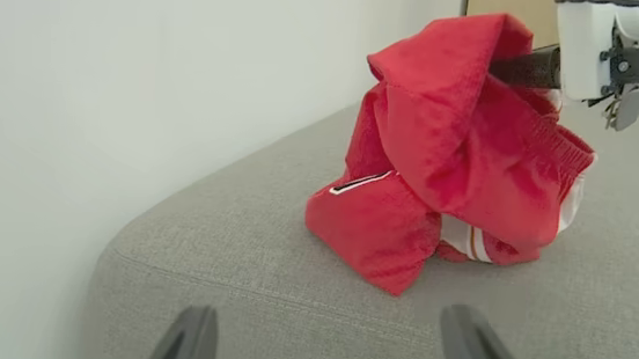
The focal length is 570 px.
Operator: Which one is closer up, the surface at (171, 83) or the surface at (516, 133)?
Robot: The surface at (516, 133).
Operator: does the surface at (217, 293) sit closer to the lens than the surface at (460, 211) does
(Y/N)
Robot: N
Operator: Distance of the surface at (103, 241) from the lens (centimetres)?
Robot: Maybe 57.7 cm.
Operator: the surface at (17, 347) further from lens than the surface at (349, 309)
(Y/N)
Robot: Y
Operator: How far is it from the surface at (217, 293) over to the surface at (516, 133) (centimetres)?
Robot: I get 24.7 cm.
